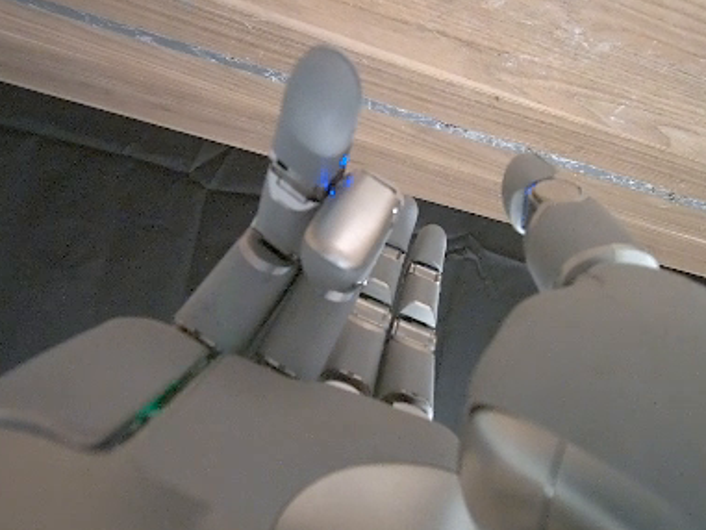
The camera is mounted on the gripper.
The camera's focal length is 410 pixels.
**Question:** What's the camera's distance to the point at <8, 28> in millimetres? Return JSON.
**Answer:** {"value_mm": 408}

**Question:** nearer the camera? the point at <19, 201> or the point at <151, 78>
Return JSON.
**Answer:** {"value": "point at <151, 78>"}

**Question:** With the point at <508, 99> as zero, what's the depth of the point at <163, 75> in millimetres? Return JSON.
**Answer:** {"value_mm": 114}

**Question:** Depth reading at the point at <217, 26> in millimetres? Return JSON.
**Answer:** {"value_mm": 314}

